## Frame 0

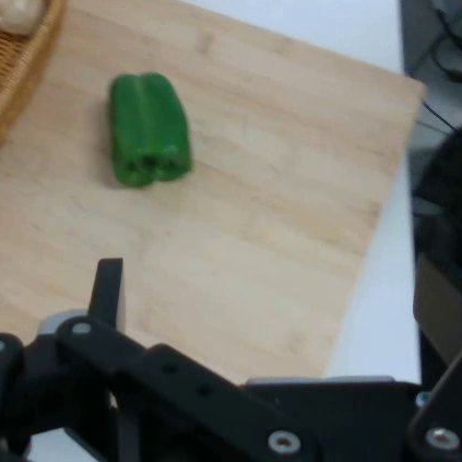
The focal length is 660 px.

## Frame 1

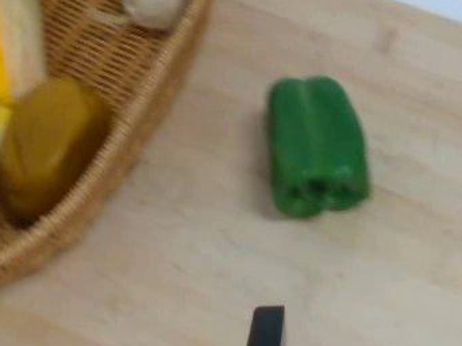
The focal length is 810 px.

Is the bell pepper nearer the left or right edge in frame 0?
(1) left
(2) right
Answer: (1)
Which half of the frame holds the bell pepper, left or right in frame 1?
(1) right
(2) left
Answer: (1)
